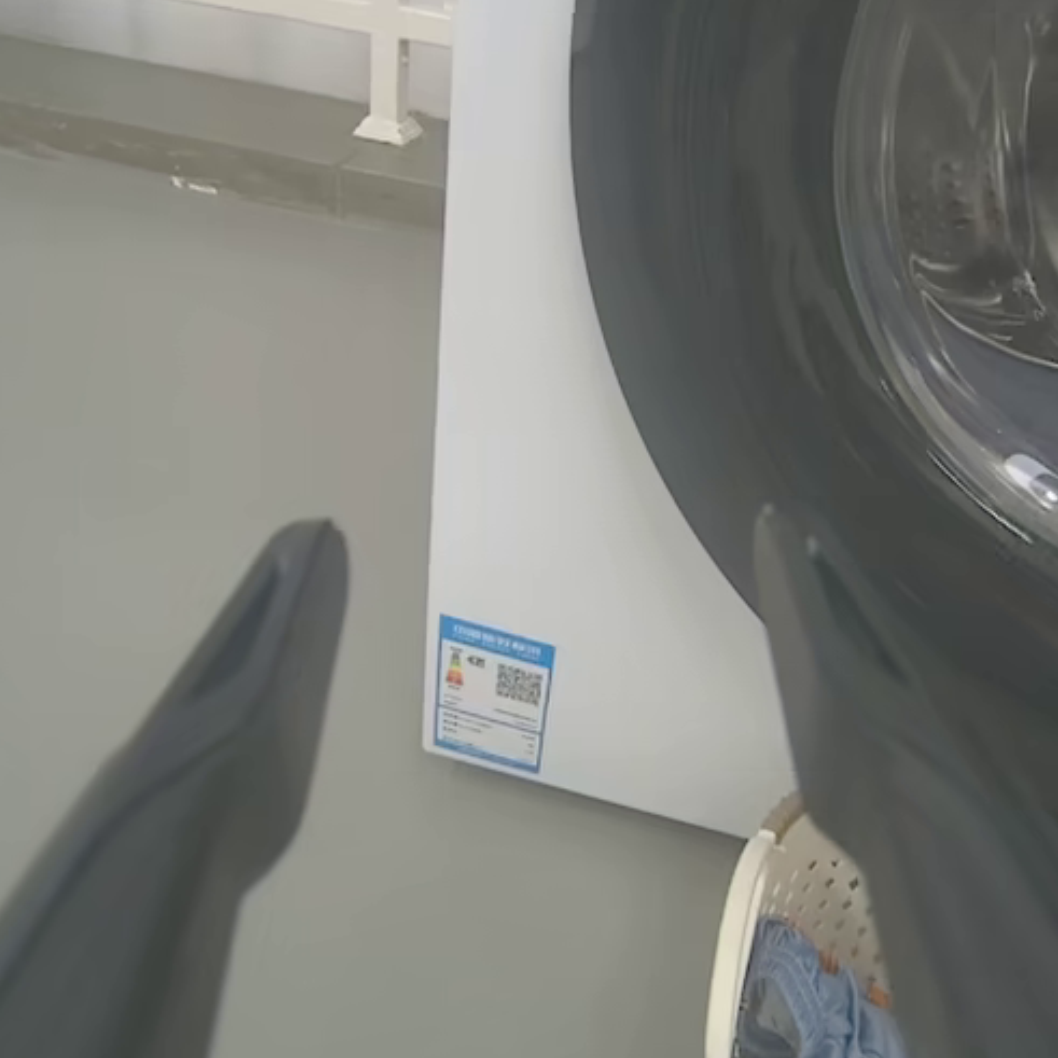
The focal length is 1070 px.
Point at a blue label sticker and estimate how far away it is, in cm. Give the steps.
Location: (496, 692)
Endpoints: (429, 687), (551, 705)
Size in the image = √((551 - 429)² + (705 - 687)²) = 123 px
Actual size ≈ 7.1 cm
Depth = focal length × actual size / size in the image = 1070 × 7.1 / 123 = 61.8 cm
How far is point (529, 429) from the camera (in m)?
0.51
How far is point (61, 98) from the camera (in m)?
1.46
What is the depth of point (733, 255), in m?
0.42
